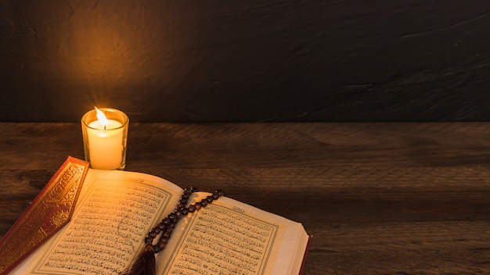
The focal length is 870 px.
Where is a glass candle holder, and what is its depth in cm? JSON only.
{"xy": [105, 138], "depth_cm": 92.4}
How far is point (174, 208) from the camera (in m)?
0.869
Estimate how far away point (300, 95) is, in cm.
106.2
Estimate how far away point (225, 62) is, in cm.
102.3
